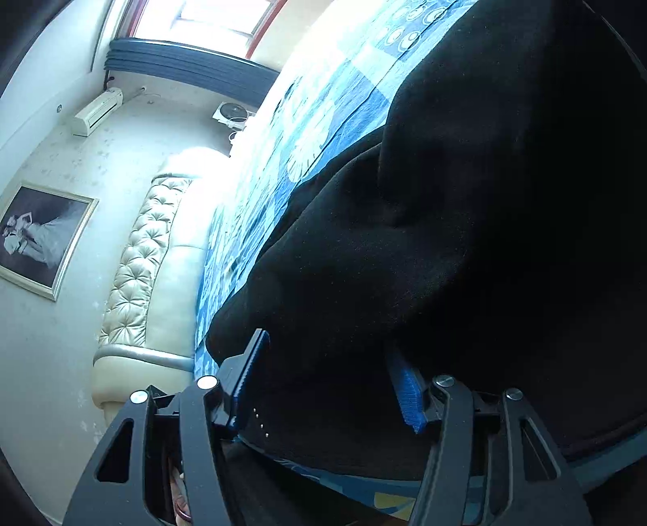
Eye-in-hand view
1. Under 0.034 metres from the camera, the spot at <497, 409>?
no
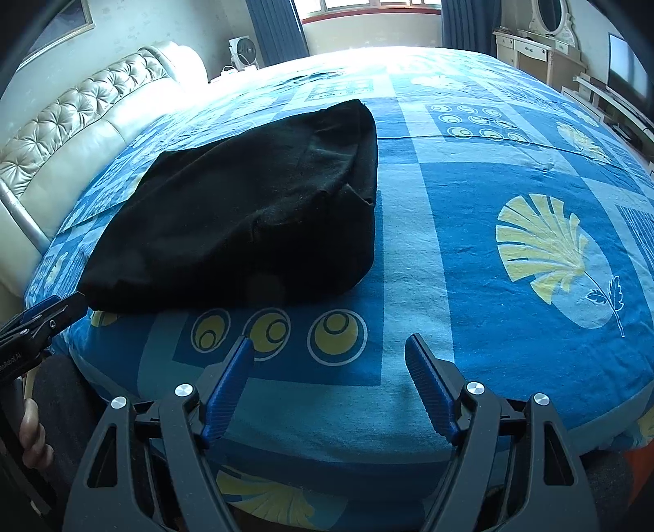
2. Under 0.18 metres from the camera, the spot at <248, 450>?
yes
